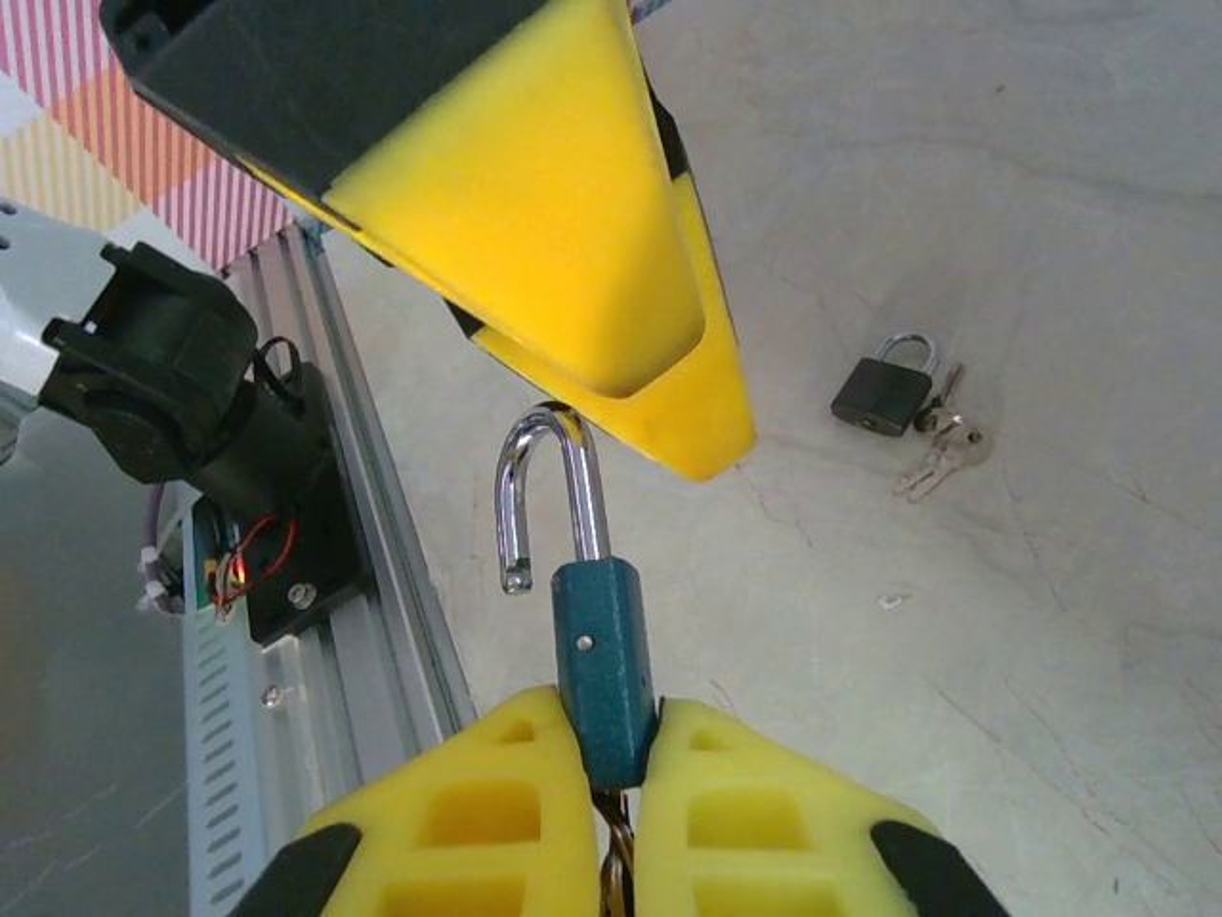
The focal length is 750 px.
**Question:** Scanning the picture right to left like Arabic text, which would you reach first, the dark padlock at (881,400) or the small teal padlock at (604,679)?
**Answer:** The dark padlock

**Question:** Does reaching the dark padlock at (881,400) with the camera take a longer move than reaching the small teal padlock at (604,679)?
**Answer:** Yes

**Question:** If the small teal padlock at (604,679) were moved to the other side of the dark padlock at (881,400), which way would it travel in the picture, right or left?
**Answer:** Right

